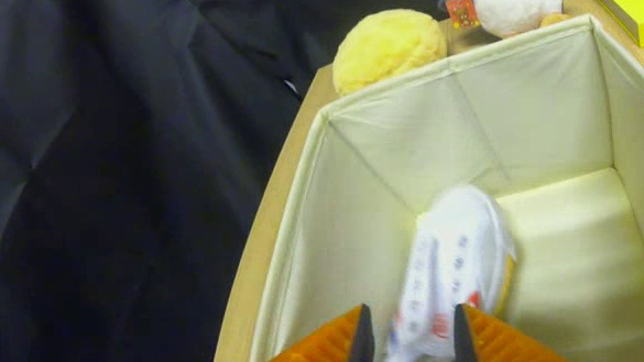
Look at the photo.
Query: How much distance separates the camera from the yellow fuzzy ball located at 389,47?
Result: 39.5 centimetres.
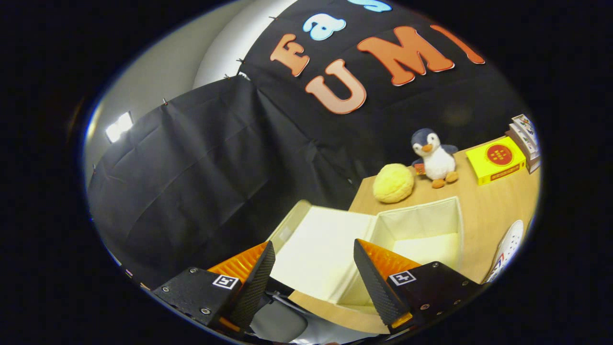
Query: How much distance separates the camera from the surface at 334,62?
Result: 54.7 centimetres.
